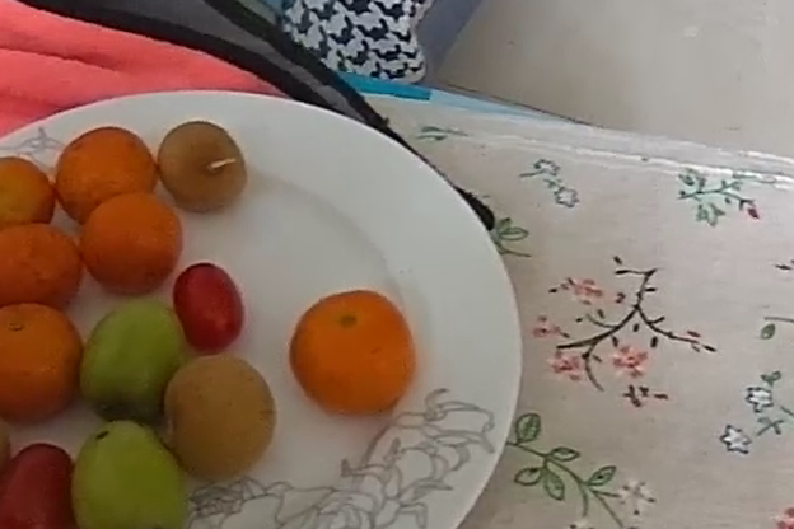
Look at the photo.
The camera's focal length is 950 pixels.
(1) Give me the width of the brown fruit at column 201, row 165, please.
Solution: 0.025 metres
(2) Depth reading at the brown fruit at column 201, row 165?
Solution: 0.281 metres
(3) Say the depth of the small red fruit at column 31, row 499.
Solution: 0.219 metres
